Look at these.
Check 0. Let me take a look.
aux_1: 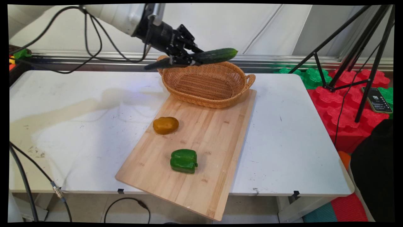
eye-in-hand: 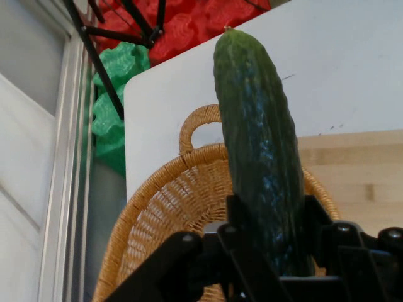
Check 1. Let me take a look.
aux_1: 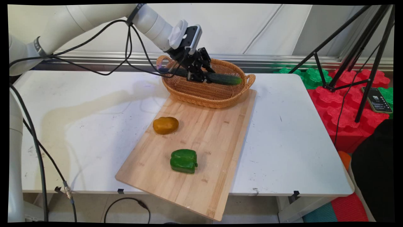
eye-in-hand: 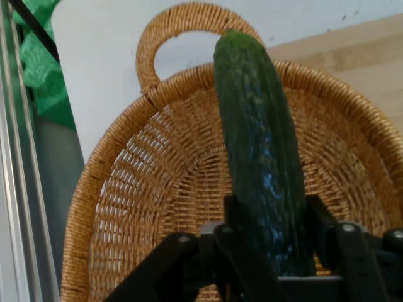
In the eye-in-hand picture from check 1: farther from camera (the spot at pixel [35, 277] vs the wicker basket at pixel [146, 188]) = the spot at pixel [35, 277]
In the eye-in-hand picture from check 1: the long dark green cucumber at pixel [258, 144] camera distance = 162 millimetres
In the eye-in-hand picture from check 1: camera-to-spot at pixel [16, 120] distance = 593 millimetres
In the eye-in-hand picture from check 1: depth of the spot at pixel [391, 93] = 312 millimetres
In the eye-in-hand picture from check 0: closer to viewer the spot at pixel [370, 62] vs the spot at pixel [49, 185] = the spot at pixel [370, 62]
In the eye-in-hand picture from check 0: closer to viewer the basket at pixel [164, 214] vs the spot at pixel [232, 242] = the spot at pixel [232, 242]
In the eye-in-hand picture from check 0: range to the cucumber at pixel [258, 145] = 162 millimetres
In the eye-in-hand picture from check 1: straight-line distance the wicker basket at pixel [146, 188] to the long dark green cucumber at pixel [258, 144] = 213 millimetres
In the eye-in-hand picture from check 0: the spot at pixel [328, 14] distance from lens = 604 millimetres
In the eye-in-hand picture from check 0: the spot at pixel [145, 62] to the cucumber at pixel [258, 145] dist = 815 millimetres
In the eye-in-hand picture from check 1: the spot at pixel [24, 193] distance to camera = 537 millimetres
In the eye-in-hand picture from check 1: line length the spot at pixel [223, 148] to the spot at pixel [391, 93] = 146 millimetres
